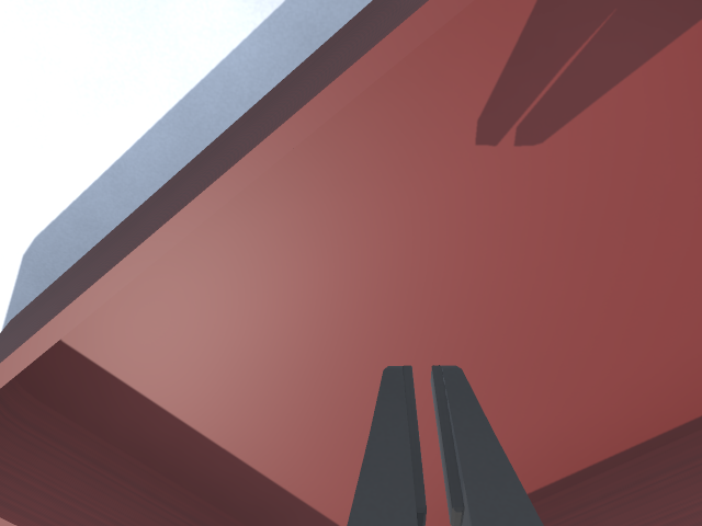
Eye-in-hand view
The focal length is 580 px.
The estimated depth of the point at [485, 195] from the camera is 13.1 cm.
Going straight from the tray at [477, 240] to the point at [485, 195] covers 1.2 cm.
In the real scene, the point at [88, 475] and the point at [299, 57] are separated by 13.4 cm, point to point.
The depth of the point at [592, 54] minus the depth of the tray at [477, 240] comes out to -2.5 cm.
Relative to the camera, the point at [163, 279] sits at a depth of 14.7 cm.
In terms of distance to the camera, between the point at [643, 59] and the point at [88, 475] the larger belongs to the point at [88, 475].
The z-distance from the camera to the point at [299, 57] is 11.8 cm.
